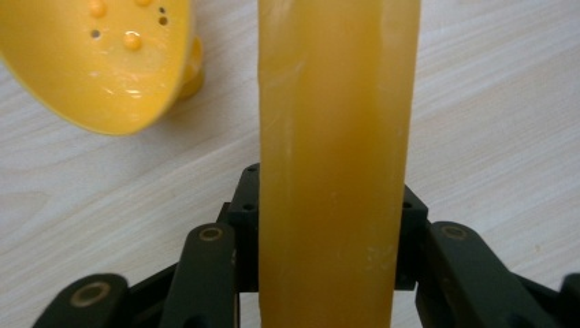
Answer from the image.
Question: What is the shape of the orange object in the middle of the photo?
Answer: The orange object has a long, roughly rectangular bar shape.

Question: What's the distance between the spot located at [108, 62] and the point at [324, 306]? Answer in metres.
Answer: 0.136 m

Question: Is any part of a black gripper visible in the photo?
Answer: Yes, parts of a black gripper are visible.

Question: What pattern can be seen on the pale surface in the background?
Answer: The pale surface has a streaked wood-grain pattern.

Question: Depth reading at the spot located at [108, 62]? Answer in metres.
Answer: 0.133 m

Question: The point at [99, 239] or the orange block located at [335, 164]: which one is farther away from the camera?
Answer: the point at [99, 239]

